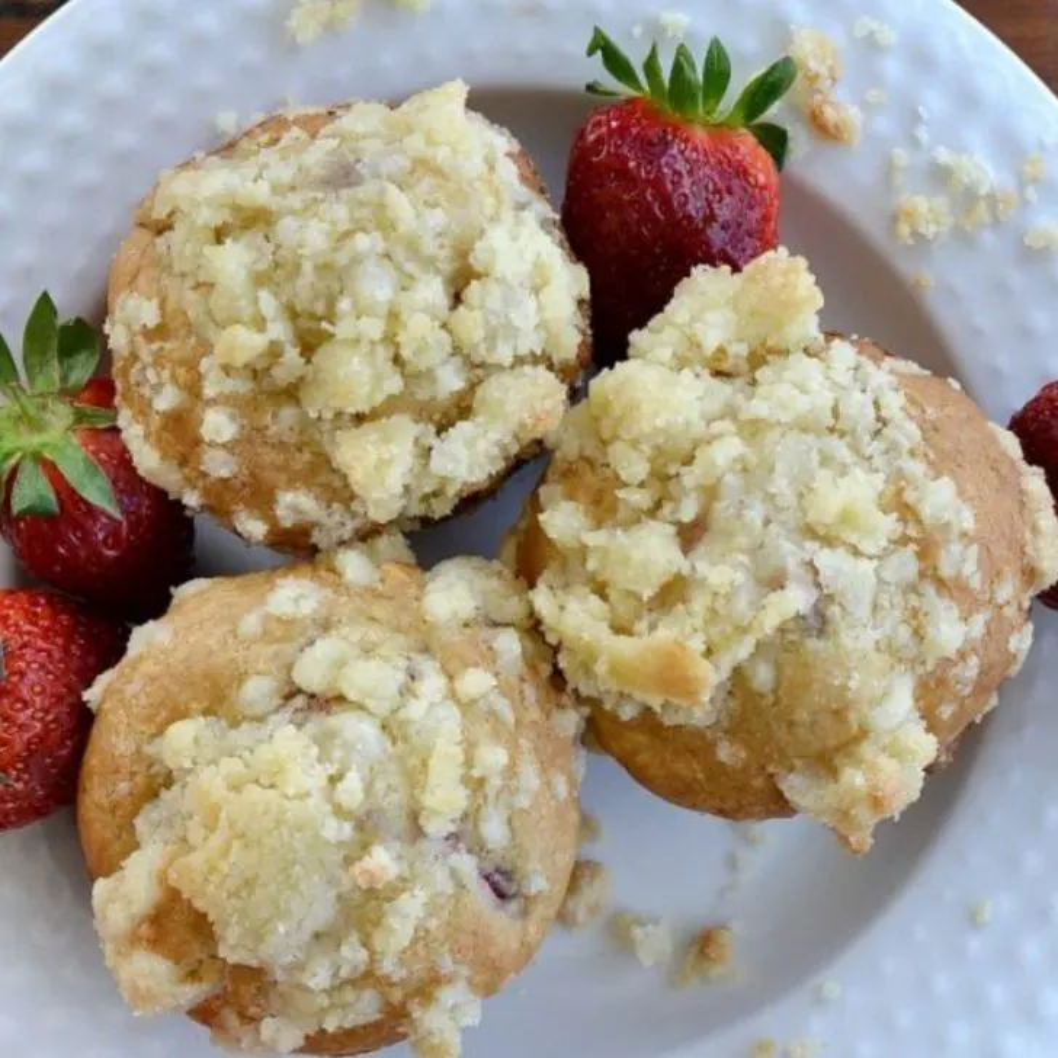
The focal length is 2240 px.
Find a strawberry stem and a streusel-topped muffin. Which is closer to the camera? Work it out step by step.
Strawberry stem: pixel (699, 89), depth ≈ 35.3 cm
Streusel-topped muffin: pixel (784, 557), depth ≈ 31.9 cm
Depths: 31.9 < 35.3
Closer: streusel-topped muffin
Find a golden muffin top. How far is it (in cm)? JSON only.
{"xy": [349, 317], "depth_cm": 32.1}
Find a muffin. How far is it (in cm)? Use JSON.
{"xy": [332, 804], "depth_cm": 31.1}
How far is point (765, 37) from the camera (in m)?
0.373
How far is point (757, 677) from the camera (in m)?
0.321
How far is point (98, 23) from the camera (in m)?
0.361
